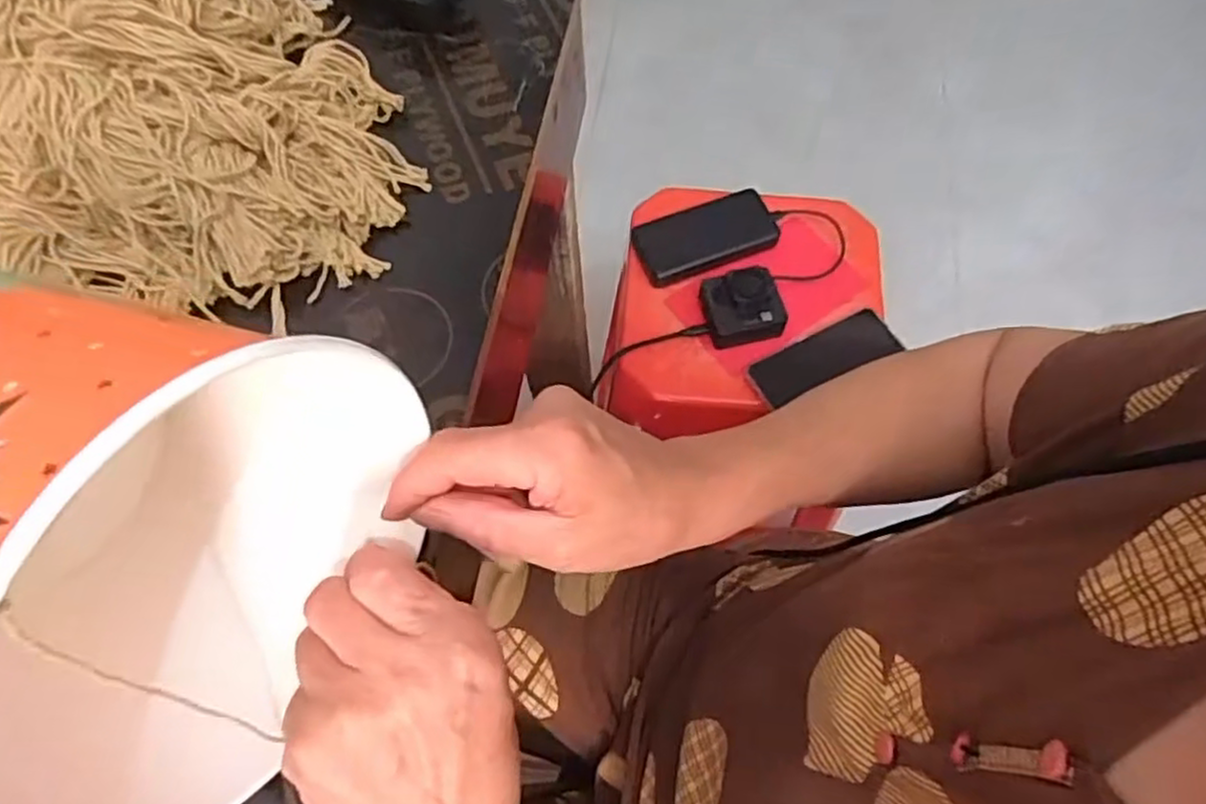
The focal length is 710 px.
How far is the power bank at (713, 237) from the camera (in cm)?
79.6
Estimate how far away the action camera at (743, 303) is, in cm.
74.4
